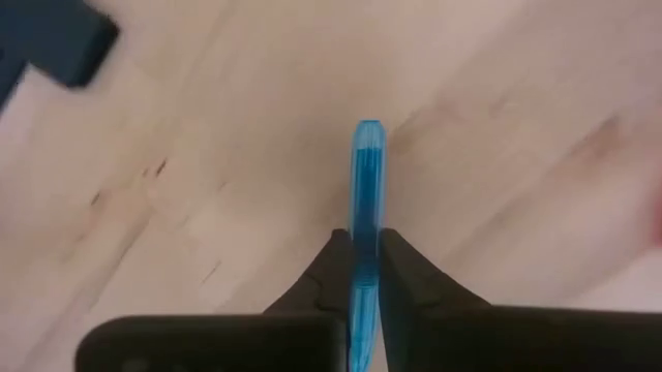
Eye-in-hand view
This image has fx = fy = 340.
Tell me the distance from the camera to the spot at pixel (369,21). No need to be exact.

10 centimetres

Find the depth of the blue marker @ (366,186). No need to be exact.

11 centimetres

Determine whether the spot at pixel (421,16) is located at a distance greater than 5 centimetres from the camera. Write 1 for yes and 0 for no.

1

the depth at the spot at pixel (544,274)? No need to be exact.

12 centimetres

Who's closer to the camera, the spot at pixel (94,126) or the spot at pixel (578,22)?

the spot at pixel (578,22)

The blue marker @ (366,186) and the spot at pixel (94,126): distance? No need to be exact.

10 centimetres

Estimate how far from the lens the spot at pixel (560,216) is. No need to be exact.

12 centimetres

